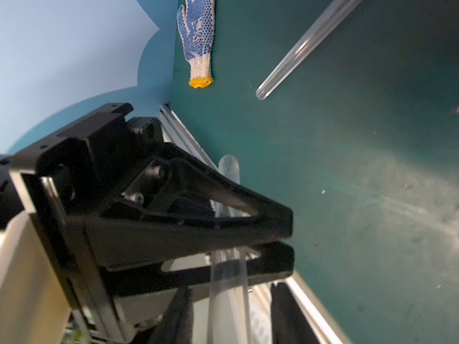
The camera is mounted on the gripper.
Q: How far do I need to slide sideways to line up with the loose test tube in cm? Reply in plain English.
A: 7.6 cm to the right to line up with the loose test tube.
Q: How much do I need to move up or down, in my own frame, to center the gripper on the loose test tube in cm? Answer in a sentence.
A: Offset is 5.8 cm up.
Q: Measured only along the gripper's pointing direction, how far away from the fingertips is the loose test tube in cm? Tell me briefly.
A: The loose test tube: 20.3 cm.
